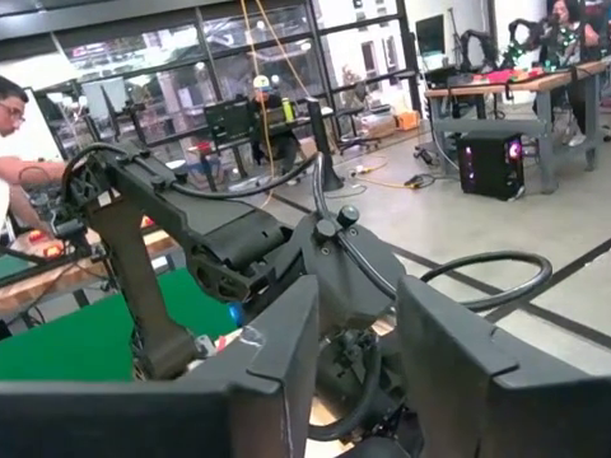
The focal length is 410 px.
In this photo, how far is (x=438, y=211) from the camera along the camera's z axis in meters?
3.296

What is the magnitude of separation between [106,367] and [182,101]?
3979mm

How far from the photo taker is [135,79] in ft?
15.253

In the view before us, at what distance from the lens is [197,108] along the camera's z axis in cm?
489.6

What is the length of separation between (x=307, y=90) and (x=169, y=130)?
1.731 metres

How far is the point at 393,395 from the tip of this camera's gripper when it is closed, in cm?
21.5

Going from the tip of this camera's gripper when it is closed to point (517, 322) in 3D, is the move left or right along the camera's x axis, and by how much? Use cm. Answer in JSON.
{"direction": "right", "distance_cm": 98.1}

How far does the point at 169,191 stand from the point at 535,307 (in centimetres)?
204.9

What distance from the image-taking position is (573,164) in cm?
344.1

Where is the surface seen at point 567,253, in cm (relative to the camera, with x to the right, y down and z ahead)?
(149.3, 14.1, 227.4)

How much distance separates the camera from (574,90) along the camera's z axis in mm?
3173

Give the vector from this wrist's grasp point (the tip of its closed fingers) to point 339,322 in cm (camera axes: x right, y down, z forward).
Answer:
(0.5, 4.0, 14.8)

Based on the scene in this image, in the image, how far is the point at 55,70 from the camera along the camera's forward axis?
14.529 feet

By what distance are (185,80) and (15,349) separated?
402.5 cm

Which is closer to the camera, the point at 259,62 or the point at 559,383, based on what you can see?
the point at 559,383

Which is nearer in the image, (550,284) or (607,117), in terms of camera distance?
(550,284)

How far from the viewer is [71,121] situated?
432.0cm

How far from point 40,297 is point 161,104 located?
3.769 metres

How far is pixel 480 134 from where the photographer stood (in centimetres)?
326.3

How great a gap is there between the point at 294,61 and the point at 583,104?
3199 millimetres

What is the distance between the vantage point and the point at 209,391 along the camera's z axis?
0.113 ft

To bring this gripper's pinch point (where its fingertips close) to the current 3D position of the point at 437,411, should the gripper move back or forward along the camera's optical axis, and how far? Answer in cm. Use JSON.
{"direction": "back", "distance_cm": 2.9}

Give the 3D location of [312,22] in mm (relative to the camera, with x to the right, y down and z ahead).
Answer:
(91, -2516, 4992)

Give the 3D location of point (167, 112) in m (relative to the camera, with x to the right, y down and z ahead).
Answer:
(-1.573, -1.335, 4.798)

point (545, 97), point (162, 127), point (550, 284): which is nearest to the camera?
point (550, 284)

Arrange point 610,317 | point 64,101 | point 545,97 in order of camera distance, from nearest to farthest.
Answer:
point 610,317 → point 545,97 → point 64,101

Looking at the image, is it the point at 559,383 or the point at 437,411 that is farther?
the point at 437,411
